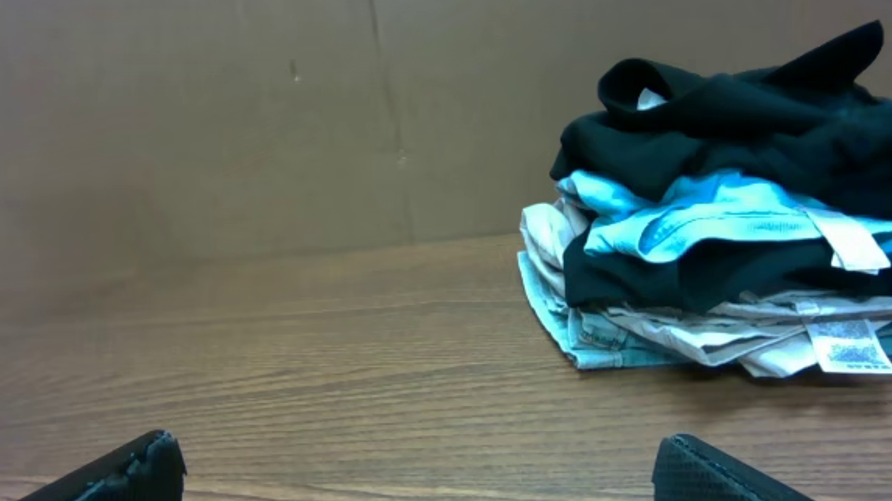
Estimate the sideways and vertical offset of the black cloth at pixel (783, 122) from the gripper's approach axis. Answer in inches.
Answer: Right: 8.6 in, up: 1.2 in
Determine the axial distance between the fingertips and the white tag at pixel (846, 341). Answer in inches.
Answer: 7.4 in
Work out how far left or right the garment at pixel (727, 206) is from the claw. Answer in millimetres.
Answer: Right: 186 mm
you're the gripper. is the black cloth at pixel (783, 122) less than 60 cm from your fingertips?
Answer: Yes
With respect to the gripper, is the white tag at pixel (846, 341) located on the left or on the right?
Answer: Right
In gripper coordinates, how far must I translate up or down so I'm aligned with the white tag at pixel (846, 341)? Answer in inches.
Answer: Down: 3.6 in
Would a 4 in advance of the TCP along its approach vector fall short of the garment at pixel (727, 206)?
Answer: Yes
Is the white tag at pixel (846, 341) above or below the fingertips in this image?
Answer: Above
